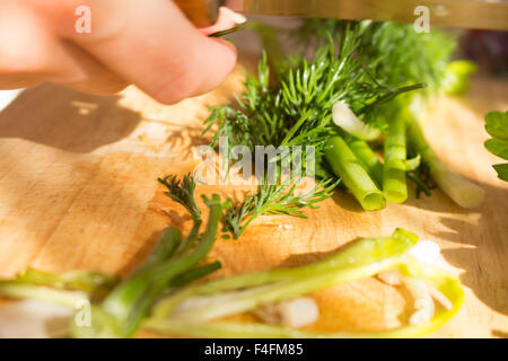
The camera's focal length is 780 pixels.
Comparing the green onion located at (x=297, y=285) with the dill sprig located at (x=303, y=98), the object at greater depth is the dill sprig.
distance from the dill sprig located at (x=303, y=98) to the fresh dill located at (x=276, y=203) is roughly 0.037 meters
